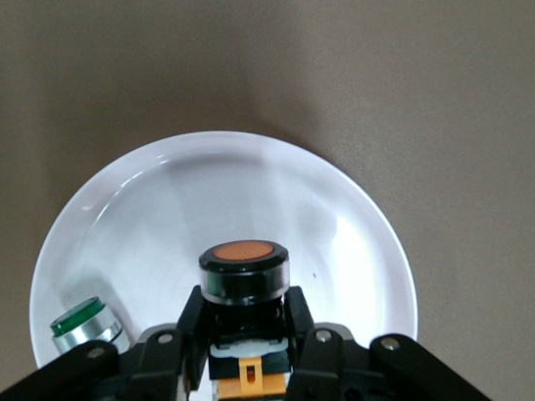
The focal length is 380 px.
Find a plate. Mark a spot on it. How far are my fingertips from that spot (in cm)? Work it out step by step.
Where the fingertips would meet: pixel (248, 305), depth ~ 16.4 cm
Plate: pixel (126, 241), depth ~ 19.0 cm
Ahead = object depth - fingertip depth = 19.0 - 16.4 = 2.6 cm
Right of the fingertips ~ -6.3 cm
Down from the fingertips ~ -2.2 cm
Distance = sqrt(ahead**2 + right**2 + down**2) = sqrt(2.6**2 + (-6.3)**2 + (-2.2)**2) = 7.2 cm
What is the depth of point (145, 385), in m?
0.088
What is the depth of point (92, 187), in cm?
17.6
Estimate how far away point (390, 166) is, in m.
0.190
